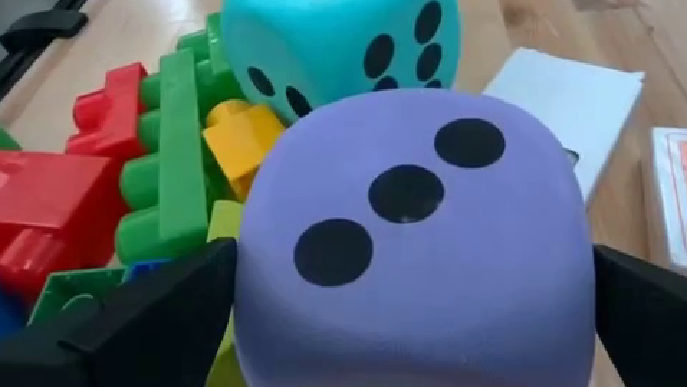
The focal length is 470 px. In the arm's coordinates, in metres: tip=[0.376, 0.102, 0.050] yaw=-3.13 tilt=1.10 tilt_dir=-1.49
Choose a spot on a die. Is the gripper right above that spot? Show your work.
Die: pixel (408, 251)
Where the gripper would land: (411, 259)
Offset right in the image ≈ 0.000 m
Offset up in the image ≈ -0.009 m
Image right, in the arm's axes = (cos(yaw), sin(yaw)) = (cos(-3.13), sin(-3.13)) = (-1.000, -0.012)
Image up, in the arm's axes = (-sin(yaw), cos(yaw)) = (0.012, -1.000)
Move = offset right × image right + offset up × image up = 0.000 × (-1.000, -0.012) + (-0.009) × (0.012, -1.000) = (0.000, 0.009) m
New position = tip + move = (0.376, 0.102) + (0.000, 0.009) = (0.376, 0.111) m
Length of the move = √(0.000² + 0.009²) = 0.009 m
Lined up (within 0.02 m)? 0.009 < 0.02, so yes
